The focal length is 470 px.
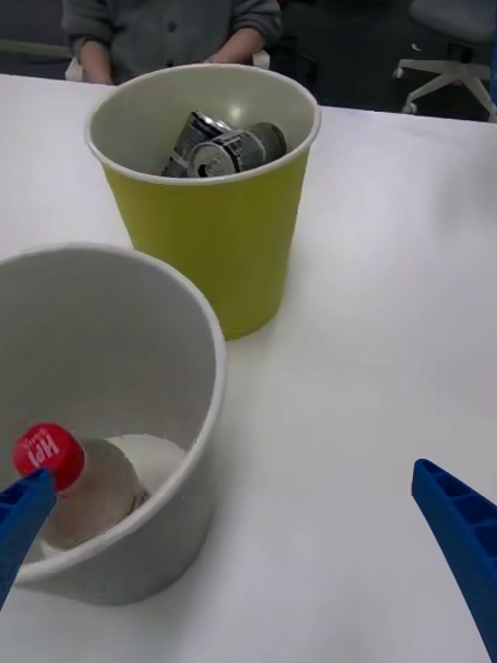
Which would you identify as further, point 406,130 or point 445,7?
point 445,7

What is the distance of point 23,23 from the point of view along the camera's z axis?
2.984m

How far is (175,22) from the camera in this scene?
1240 millimetres

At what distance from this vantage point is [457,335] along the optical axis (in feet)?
1.779

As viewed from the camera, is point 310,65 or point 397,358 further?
point 310,65

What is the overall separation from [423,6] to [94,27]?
1.674 m

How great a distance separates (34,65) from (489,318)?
122.51 inches

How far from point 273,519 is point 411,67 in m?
2.715

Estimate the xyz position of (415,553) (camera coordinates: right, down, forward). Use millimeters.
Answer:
(143, 190, 399)

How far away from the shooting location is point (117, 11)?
1227 millimetres

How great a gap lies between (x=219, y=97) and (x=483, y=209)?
0.413 m

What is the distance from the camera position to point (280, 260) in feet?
1.587

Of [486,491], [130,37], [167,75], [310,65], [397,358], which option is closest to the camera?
[486,491]

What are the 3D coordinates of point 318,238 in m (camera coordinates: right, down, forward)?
(0.096, -0.127, 0.651)

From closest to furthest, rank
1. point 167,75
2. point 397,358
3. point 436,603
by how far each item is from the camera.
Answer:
1. point 436,603
2. point 167,75
3. point 397,358

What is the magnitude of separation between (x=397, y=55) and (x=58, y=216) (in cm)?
279.3

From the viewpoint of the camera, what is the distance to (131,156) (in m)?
0.484

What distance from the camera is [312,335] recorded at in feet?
1.797

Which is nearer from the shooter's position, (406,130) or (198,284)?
(198,284)

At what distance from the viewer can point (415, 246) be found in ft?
2.086

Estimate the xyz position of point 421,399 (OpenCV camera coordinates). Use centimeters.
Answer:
(18.0, 7.1, 49.2)

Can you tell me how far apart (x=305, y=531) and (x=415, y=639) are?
0.115m

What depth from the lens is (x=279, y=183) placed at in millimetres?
387
